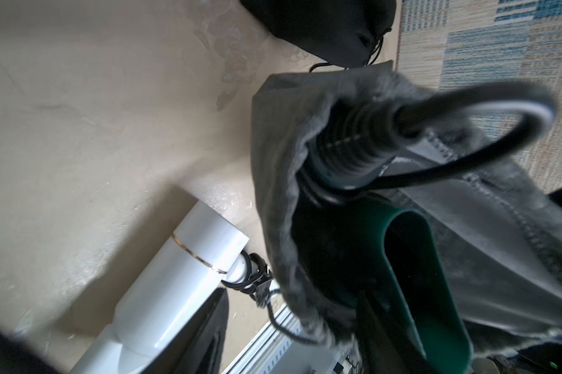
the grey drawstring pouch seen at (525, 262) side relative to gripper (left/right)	Right.
